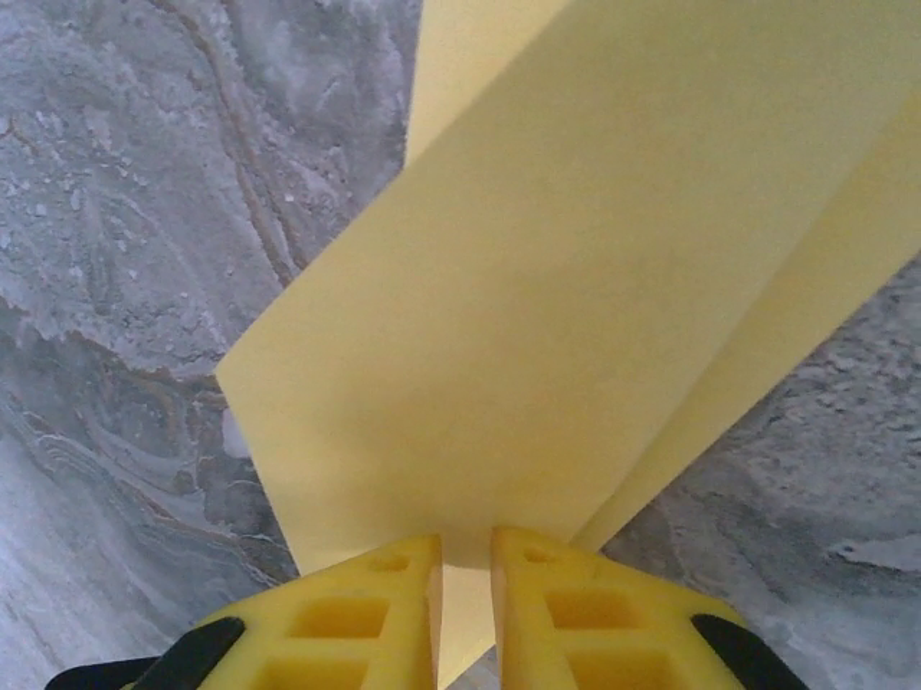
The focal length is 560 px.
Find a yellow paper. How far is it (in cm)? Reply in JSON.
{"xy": [475, 365], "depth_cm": 8.6}
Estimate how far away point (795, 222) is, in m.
0.063
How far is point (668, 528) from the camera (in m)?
0.086
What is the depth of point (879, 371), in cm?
6.8
